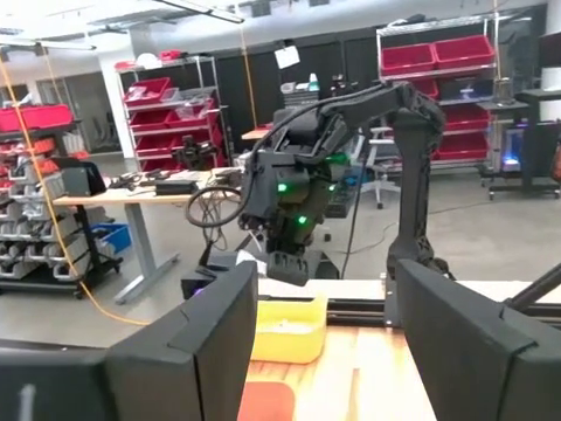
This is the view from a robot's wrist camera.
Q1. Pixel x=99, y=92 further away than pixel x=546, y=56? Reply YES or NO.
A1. YES

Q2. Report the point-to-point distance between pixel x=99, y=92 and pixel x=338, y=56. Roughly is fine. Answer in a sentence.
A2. The distance separating pixel x=99, y=92 and pixel x=338, y=56 is roughly 3.3 m.

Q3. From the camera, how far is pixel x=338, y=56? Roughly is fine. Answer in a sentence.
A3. Pixel x=338, y=56 lies at roughly 4.4 m from the camera.

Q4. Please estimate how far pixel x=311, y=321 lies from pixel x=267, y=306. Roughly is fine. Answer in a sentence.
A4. Pixel x=311, y=321 and pixel x=267, y=306 are 0.1 m apart.

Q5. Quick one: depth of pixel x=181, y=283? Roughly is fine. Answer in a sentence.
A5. In camera coordinates, pixel x=181, y=283 has a depth of 1.5 m.

